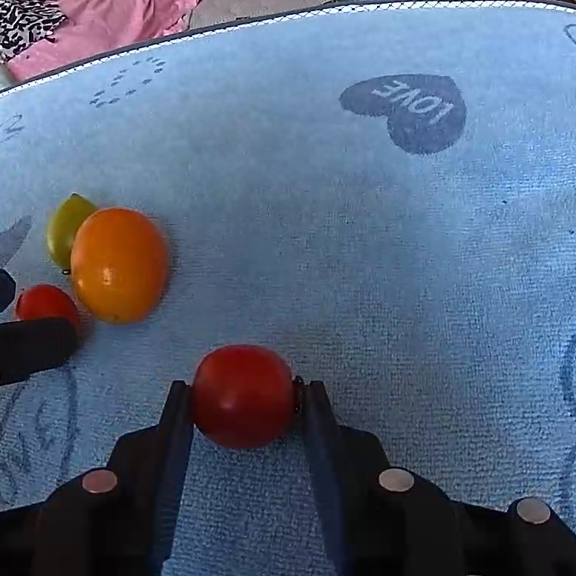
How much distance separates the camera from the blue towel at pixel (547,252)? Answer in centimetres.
13.0 centimetres
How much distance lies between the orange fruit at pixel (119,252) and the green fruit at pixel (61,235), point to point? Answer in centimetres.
4.3 centimetres
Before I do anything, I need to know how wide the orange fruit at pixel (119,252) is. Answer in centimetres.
3.5 centimetres
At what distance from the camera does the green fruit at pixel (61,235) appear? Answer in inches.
6.9 inches
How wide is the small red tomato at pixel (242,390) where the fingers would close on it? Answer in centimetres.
2.6 centimetres
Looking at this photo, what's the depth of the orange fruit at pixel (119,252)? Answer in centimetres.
14.8 centimetres
